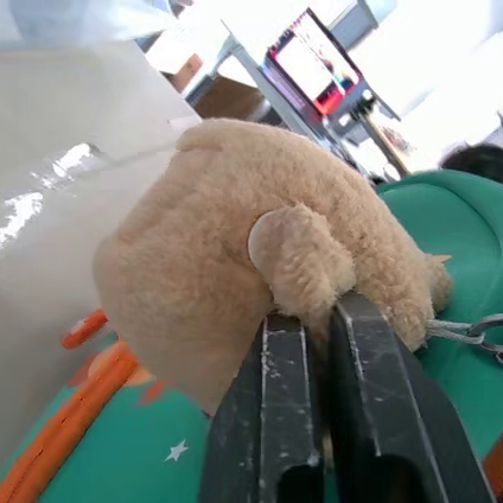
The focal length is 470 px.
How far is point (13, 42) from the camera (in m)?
0.41
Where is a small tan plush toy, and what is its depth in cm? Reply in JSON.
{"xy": [246, 254], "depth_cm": 10.1}
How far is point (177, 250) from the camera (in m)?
0.10
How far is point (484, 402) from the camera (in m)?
0.09
